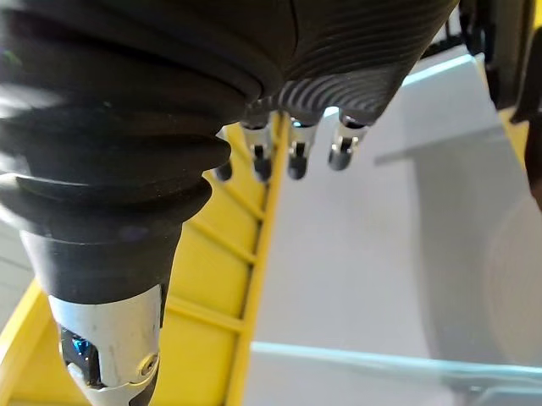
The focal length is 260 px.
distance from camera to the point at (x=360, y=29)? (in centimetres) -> Approximately 6.5 centimetres.
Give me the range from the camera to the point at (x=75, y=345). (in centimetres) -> Maybe 6.6 centimetres.
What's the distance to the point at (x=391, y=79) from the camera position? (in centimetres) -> 8.9 centimetres, roughly.
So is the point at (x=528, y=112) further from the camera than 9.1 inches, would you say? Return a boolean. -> True
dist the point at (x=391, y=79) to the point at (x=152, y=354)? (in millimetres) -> Around 121 millimetres, point to point.
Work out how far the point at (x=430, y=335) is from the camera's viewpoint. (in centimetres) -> Maybe 68.5 centimetres.
